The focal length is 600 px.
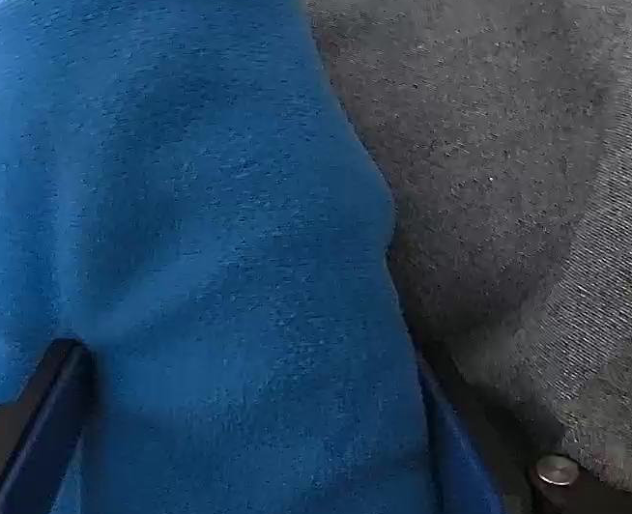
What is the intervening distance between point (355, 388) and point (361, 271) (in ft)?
0.064

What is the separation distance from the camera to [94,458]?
10.2 cm

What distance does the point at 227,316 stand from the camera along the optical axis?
0.095 m

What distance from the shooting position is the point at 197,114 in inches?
3.89

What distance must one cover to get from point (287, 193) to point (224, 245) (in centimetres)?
1.3

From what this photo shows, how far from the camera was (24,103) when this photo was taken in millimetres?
99

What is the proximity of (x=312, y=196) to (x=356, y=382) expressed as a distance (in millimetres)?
31

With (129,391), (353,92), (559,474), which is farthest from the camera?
(353,92)

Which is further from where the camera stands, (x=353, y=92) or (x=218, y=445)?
(x=353, y=92)

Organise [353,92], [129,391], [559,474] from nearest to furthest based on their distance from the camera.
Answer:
[559,474] → [129,391] → [353,92]

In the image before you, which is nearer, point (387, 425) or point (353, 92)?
point (387, 425)

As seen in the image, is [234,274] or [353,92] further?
[353,92]

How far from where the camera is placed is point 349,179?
0.103 metres

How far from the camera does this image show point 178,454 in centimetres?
9.6

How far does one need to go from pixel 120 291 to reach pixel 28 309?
0.022 meters

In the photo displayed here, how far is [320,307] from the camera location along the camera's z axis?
3.76 inches

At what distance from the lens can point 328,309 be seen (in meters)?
0.096

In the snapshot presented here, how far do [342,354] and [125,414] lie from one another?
40mm

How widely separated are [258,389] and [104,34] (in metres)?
0.067

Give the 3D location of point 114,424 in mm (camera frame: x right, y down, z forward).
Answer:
(-35, 31, 101)

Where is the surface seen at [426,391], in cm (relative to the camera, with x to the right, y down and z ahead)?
(1.9, 2.3, 10.0)

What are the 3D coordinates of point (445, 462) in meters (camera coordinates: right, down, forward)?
(0.022, 0.034, 0.092)

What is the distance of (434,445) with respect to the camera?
9.7 cm
